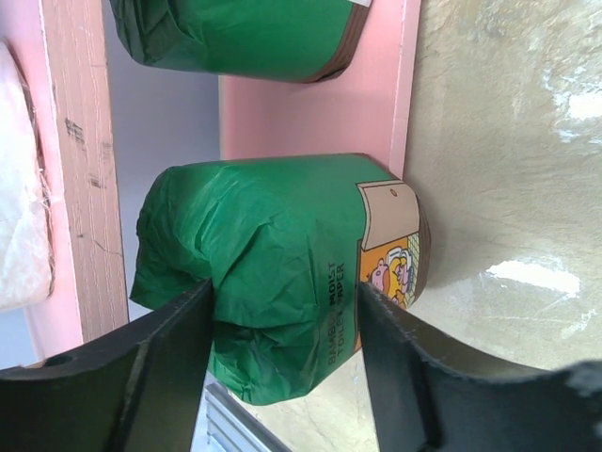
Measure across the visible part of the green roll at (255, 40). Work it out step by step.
True span ≈ 12.8 cm
Edges: (121, 40), (357, 40)
Span in pixels = 357 - 121 = 236 px
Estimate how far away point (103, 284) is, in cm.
11.9
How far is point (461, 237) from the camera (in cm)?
22.0
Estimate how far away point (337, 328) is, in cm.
14.1
